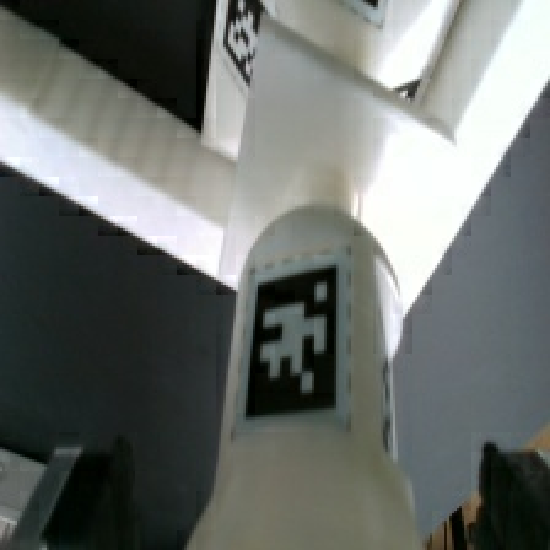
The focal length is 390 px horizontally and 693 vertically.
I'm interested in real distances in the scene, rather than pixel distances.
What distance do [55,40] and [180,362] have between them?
5.46 inches

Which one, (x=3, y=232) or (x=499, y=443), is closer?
(x=3, y=232)

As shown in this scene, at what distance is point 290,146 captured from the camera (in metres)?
0.113

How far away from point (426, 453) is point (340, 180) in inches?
8.79

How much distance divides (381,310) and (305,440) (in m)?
0.030

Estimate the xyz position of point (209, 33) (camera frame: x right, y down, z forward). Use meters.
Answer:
(-0.029, -0.057, 0.166)

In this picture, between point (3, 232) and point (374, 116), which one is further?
point (3, 232)

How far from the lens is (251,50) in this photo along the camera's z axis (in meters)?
0.149

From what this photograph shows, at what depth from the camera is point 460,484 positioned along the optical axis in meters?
0.311

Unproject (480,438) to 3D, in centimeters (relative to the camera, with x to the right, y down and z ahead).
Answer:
(14.4, 6.8, 28.0)

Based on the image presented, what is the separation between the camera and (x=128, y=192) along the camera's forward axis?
6.50 inches

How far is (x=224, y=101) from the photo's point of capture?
0.167 meters

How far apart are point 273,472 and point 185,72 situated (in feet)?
0.428

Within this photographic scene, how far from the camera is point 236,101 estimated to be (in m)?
0.164

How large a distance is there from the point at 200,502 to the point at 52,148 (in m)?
0.254

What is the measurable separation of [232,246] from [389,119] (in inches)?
2.19

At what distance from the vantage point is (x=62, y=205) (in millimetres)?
215

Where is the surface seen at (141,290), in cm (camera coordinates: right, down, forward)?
(-8.5, 0.7, 24.0)

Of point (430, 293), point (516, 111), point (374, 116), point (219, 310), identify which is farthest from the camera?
point (219, 310)

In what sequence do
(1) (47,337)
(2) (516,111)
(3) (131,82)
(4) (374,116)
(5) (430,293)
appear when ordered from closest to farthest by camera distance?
(4) (374,116), (2) (516,111), (3) (131,82), (5) (430,293), (1) (47,337)

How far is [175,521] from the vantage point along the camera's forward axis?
387 millimetres

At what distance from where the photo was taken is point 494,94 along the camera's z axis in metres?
0.133

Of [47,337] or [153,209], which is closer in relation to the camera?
[153,209]
